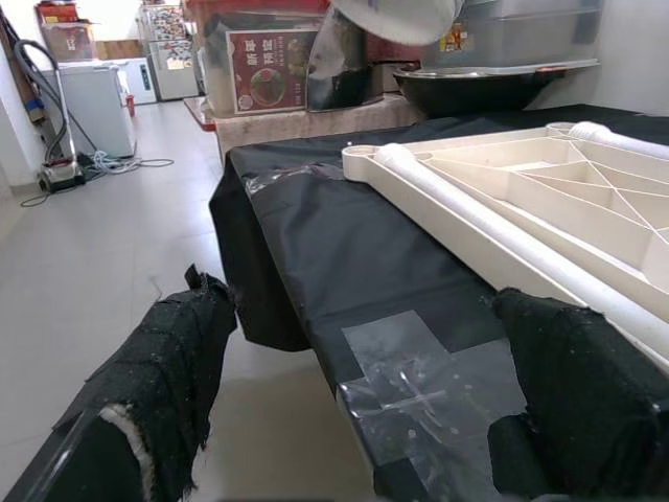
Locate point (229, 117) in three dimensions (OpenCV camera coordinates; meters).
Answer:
(-0.259, -0.316, 1.018)

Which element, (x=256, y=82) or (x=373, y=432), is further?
(x=256, y=82)

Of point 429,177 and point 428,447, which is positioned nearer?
point 428,447

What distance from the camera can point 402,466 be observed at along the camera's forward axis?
18.8cm

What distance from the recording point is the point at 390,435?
20.3cm

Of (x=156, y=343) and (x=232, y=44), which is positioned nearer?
(x=156, y=343)

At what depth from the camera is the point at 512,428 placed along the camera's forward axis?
91 millimetres

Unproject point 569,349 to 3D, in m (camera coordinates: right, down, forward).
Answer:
(0.042, 0.018, 0.076)

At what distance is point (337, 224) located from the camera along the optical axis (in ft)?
1.387

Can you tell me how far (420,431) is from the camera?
0.204 m

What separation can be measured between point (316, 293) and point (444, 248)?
12.6cm

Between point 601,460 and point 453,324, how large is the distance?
211 mm

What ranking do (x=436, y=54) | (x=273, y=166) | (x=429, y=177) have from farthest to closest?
(x=436, y=54) → (x=273, y=166) → (x=429, y=177)

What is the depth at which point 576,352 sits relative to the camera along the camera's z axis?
7.4 cm

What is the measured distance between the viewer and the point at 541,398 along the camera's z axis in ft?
0.276

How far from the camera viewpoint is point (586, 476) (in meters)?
0.071

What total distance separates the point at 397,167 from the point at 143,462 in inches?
16.52

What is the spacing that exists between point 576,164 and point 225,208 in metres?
0.560

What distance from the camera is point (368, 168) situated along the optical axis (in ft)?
1.691

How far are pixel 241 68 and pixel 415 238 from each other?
767mm

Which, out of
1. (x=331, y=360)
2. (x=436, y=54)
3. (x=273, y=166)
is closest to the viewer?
(x=331, y=360)

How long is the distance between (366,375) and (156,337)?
0.180 m

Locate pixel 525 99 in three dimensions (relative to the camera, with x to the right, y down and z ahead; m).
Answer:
(0.381, -0.305, 0.862)
